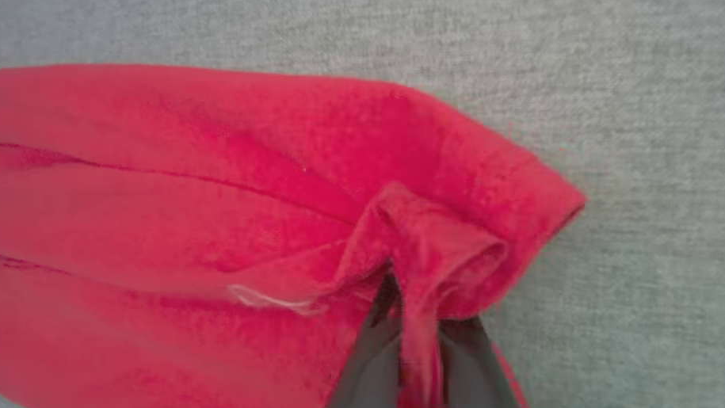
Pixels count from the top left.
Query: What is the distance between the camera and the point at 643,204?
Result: About 75 millimeters.
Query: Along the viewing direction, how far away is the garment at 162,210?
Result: 133 millimeters, roughly.
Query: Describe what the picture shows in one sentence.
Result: A dark two-fingered gripper pinches a fold of creased red cloth with a loose pale thread on it, lying on a grey woven-looking surface.
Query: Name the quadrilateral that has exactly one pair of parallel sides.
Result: A trapezoid (trapezium in British English)
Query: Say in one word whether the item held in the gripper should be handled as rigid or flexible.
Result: Flexible
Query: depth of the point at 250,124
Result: Close to 112 millimeters.
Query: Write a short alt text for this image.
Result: Gripper jaws pinching a piece of red fabric on a grey surface.
